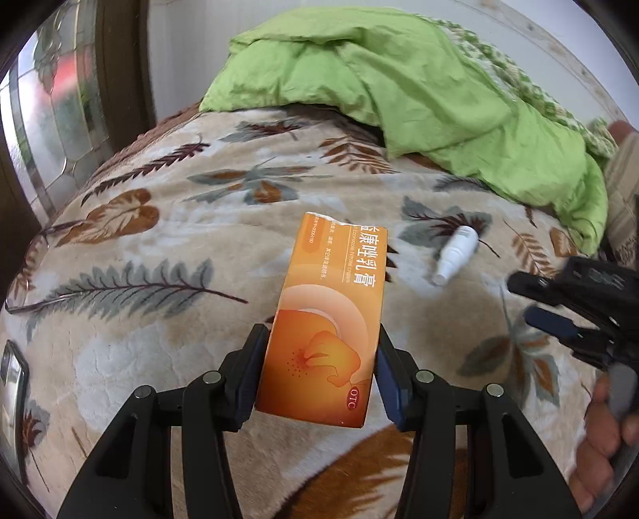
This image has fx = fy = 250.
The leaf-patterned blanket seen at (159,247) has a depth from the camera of 20.0 cm.
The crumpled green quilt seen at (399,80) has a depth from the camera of 30.4 cm.
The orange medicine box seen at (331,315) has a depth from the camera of 10.4 cm.
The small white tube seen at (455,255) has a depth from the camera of 21.6 cm.
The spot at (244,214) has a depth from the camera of 23.8 cm.
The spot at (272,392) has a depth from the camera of 8.8 cm.
